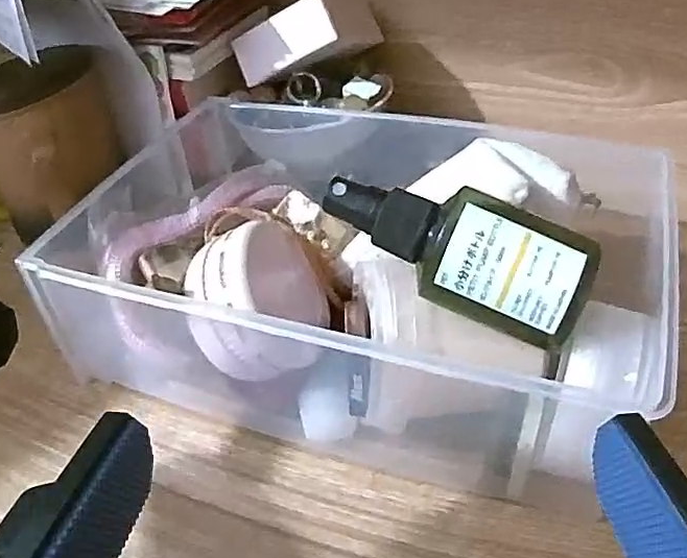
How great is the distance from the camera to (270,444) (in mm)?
266

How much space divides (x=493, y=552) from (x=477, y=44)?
0.321 meters

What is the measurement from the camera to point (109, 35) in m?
0.357

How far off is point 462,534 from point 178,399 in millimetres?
138

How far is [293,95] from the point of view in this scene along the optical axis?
15.18 inches

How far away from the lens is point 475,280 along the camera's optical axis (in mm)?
197

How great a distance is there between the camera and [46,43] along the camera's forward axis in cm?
39.2

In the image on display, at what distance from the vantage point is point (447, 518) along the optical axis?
9.04 inches

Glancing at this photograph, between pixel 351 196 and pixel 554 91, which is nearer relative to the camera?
pixel 351 196

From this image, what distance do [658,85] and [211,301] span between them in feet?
1.033

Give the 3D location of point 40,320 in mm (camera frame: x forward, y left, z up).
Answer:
(348, 178, -26)

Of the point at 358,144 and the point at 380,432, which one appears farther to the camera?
the point at 358,144

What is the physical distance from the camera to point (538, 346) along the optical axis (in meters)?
0.203

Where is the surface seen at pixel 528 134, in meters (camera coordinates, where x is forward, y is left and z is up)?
(0.299, -0.090, 0.070)

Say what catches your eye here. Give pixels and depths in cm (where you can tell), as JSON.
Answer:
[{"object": "pink compact", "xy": [267, 301]}, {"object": "dark green spray bottle", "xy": [484, 261], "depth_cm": 19.5}, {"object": "clear plastic container", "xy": [65, 312]}]

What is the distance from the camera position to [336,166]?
0.359 metres

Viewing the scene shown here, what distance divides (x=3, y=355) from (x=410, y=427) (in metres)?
0.135
